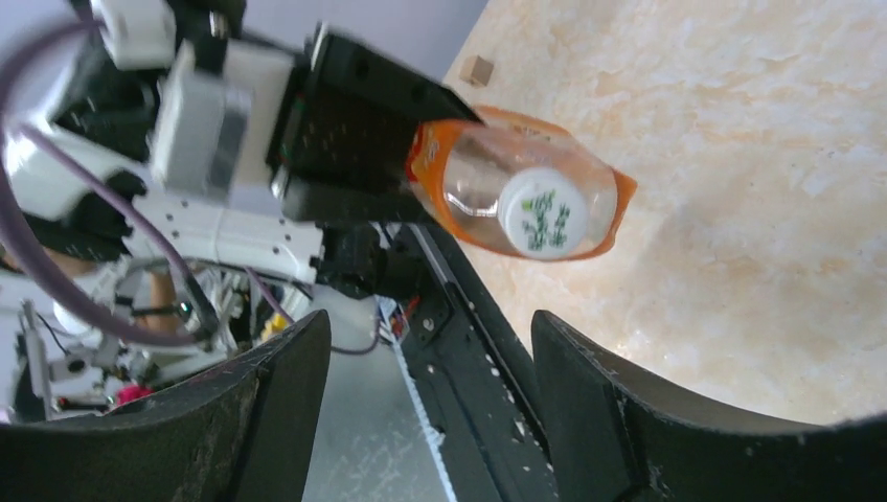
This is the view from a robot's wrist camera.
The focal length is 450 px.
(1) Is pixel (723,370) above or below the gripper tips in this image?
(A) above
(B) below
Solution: (B)
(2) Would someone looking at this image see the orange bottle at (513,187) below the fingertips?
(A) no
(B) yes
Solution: (A)
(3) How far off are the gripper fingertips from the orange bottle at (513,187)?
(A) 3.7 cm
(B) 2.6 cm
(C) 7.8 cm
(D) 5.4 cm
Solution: (D)
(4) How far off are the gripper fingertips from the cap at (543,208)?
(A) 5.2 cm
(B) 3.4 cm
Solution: (A)
